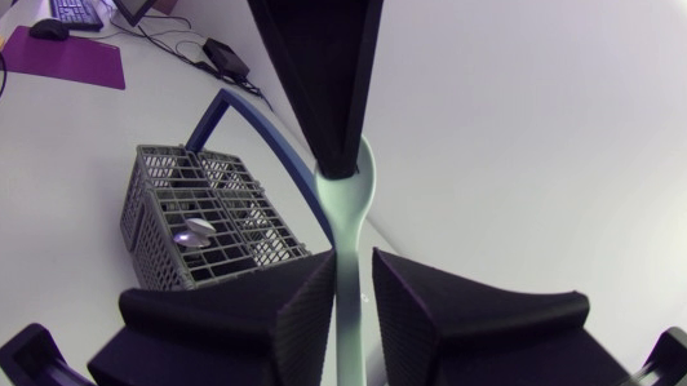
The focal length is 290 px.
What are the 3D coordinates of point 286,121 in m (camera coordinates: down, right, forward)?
(-0.242, -0.199, 0.976)

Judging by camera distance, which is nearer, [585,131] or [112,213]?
[112,213]

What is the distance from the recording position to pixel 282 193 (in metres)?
0.63

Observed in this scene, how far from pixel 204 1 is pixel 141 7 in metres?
1.00

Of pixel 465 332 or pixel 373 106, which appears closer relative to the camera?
pixel 465 332

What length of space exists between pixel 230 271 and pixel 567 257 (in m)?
0.73

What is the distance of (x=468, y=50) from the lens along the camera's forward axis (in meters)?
0.67

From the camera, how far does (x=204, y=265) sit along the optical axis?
0.21 metres

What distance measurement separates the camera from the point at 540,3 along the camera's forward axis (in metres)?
0.55

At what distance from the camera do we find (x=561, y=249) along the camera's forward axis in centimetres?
57.0

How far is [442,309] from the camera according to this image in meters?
0.05

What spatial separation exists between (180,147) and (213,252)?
140mm

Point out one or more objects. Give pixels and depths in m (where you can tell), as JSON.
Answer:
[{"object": "handle", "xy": [350, 240], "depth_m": 0.110}, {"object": "basket", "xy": [203, 220]}]

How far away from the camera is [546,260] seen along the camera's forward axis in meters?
0.59

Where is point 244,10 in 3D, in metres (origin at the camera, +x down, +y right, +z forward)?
(-0.835, -0.471, 1.119)

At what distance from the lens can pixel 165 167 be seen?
0.25 metres

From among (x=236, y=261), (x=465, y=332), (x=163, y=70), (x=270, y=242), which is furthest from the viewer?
(x=163, y=70)

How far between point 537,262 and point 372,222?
464 millimetres
